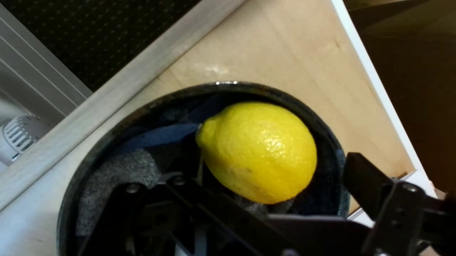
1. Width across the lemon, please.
My estimate is 0.063 m.
